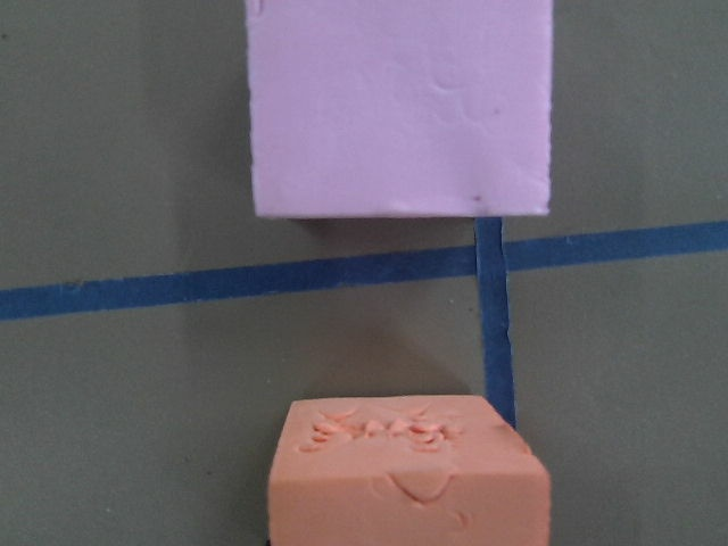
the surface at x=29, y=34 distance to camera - 157 mm
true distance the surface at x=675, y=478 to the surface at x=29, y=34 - 254 mm
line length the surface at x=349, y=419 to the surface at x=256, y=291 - 51 mm
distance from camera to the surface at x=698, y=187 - 174 mm
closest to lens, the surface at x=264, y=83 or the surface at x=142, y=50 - the surface at x=264, y=83
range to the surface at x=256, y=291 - 169 mm
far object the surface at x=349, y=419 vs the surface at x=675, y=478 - the surface at x=675, y=478
